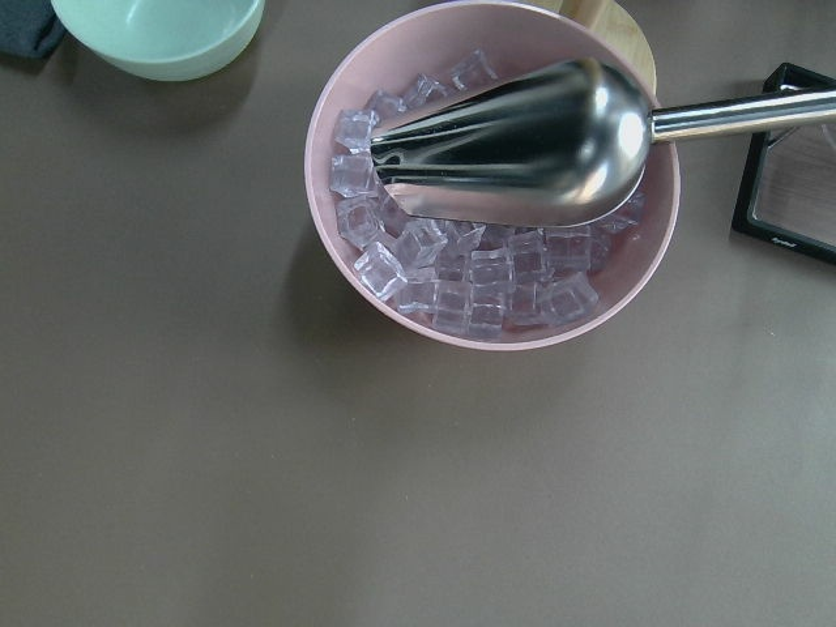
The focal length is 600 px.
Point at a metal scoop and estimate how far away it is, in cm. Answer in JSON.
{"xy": [544, 149], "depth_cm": 30.9}
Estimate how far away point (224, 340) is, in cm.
38.3
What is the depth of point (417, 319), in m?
0.34
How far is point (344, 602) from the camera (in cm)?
35.4
